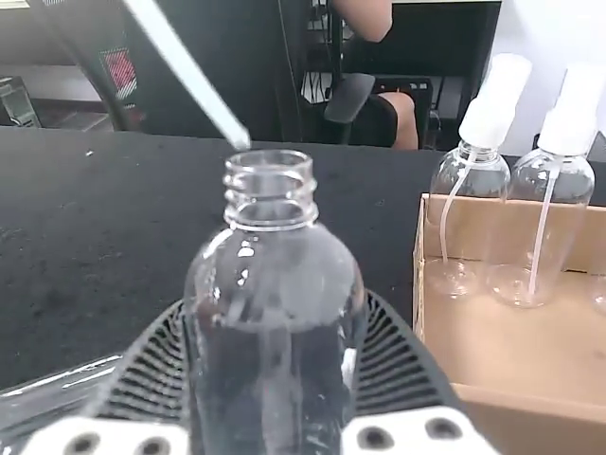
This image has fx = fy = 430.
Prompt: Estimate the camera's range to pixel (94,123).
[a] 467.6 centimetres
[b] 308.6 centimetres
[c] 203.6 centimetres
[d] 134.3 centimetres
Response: [c]

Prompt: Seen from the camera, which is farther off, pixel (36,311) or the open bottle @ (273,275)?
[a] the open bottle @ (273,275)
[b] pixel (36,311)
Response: [b]

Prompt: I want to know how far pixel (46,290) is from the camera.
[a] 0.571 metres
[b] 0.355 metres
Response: [b]

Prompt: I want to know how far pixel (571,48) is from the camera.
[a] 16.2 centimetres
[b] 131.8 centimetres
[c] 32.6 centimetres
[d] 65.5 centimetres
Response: [b]

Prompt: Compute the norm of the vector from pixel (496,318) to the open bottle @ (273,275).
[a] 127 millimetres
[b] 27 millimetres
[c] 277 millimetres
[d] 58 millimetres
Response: [c]

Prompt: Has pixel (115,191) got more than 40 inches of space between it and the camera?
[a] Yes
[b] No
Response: [b]

